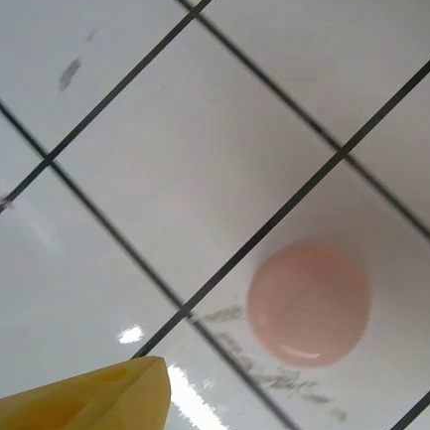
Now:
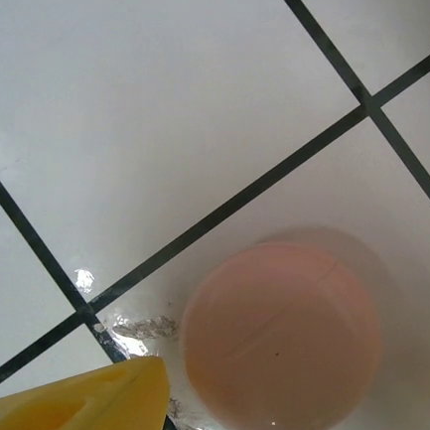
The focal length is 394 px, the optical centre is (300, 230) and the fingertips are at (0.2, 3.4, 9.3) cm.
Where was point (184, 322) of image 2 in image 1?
[246, 306]
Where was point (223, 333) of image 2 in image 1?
[273, 304]
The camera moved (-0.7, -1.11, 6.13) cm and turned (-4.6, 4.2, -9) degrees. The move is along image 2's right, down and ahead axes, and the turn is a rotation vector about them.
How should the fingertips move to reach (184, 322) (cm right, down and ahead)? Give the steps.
Match in image 1: (246, 306)
Lens distortion: small
Corrected for the turn = (246, 306) rotated by (4.6, -4.2, 9) degrees = (208, 263)
Parallax in y = 263 - 322 = -59 px
Pixels from centre = 263 - 230 = 33 px
Depth = (focal length * move down - pixels from centre * move ahead) / parallax = (394 * (-1.11) - 33 * 6.13) / (-59) = (-437.34 - 202.29) / (-59) = -639.63 / (-59) = 10.8 cm
Right of the camera = (x - centre x) * depth / focal length = (184 - 300) * 10.8 / 394 = -3.2 cm
Down from the camera = (y - centre y) * depth / focal length = (322 - 230) * 10.8 / 394 = 2.5 cm
Offset = (right, down, depth) - fingertips = (-3.2, 2.5, 10.8) - (0.2, 3.4, 9.3) = (-3.4, -0.9, 1.5) cm
Between the fingers? no
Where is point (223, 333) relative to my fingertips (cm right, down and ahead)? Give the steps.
Match in image 1: (273, 304)
Lens distortion: small
Corrected for the turn = (273, 304) rotated by (4.6, -4.2, 9) degrees = (236, 265)
Parallax in y = 265 - 333 = -68 px
Pixels from centre = 265 - 230 = 35 px
Depth = (focal length * move down - pixels from centre * move ahead) / parallax = (394 * (-1.11) - 35 * 6.13) / (-68) = (-437.34 - 214.55) / (-68) = -651.89 / (-68) = 9.6 cm
Right of the camera = (x - centre x) * depth / focal length = (223 - 300) * 9.6 / 394 = -1.9 cm
Down from the camera = (y - centre y) * depth / focal length = (333 - 230) * 9.6 / 394 = 2.5 cm
Offset = (right, down, depth) - fingertips = (-1.9, 2.5, 9.6) - (0.2, 3.4, 9.3) = (-2.1, -0.9, 0.3) cm
Between the fingers? maybe
